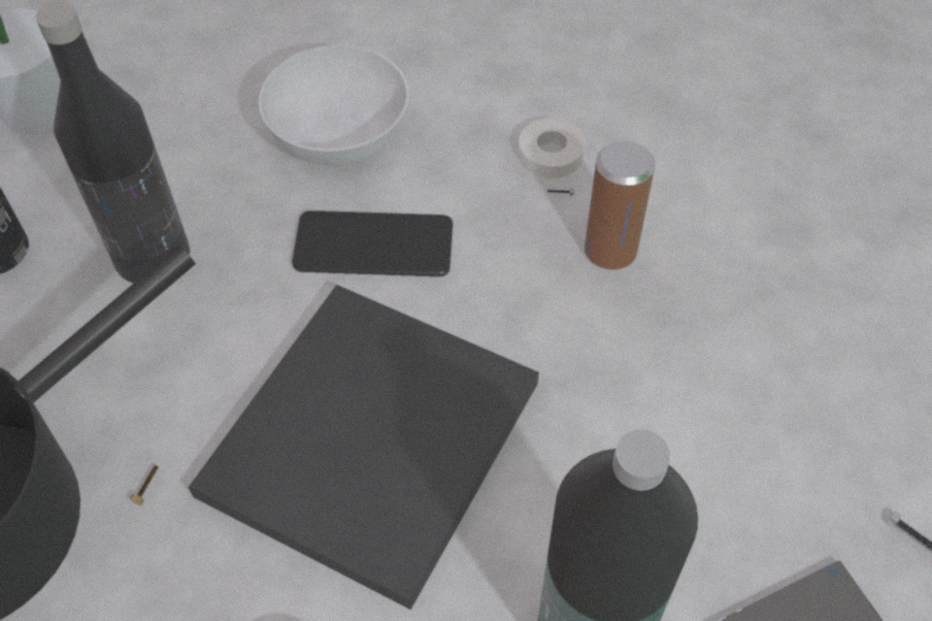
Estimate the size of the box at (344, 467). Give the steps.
Real size ~ 24.1 cm
Opposite edges: (298, 551), (426, 323)
Size in pixels = sqrt((426 - 298)**2 + (551 - 323)**2) = 261 px
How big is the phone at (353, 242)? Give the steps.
Real size ~ 15.6 cm
Opposite edges: (295, 240), (451, 246)
Size in pixels = sqrt((451 - 295)**2 + (246 - 240)**2) = 156 px
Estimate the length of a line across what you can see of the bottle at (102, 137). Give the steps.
Real size ~ 7.4 cm
Opposite edges: (63, 155), (144, 119)
Size in pixels = sqrt((144 - 63)**2 + (155 - 119)**2) = 89 px
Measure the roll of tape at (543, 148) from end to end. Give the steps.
Real size ~ 6.8 cm
Opposite edges: (518, 148), (583, 148)
Size in pixels = 583 - 518 = 65 px
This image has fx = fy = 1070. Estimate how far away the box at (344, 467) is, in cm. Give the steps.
Depth = focal length * real size / size in pixels = 1070 * 24.1 / 261 = 98.8 cm
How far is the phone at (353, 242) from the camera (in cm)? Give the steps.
Depth = focal length * real size / size in pixels = 1070 * 15.6 / 156 = 107.0 cm
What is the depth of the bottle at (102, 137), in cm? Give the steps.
Depth = focal length * real size / size in pixels = 1070 * 7.4 / 89 = 89.0 cm
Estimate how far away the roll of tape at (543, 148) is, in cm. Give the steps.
Depth = focal length * real size / size in pixels = 1070 * 6.8 / 65 = 111.9 cm
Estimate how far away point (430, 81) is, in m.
1.209
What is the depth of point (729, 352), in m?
1.000
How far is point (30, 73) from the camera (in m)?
1.089
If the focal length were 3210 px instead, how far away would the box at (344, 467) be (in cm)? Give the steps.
Depth = focal length * real size / size in pixels = 3210 * 24.1 / 261 = 296.4 cm
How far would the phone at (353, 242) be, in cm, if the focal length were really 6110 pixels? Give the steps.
Depth = focal length * real size / size in pixels = 6110 * 15.6 / 156 = 611.0 cm
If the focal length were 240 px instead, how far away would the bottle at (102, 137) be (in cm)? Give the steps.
Depth = focal length * real size / size in pixels = 240 * 7.4 / 89 = 20.0 cm
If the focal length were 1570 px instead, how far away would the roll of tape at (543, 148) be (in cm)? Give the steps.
Depth = focal length * real size / size in pixels = 1570 * 6.8 / 65 = 164.2 cm
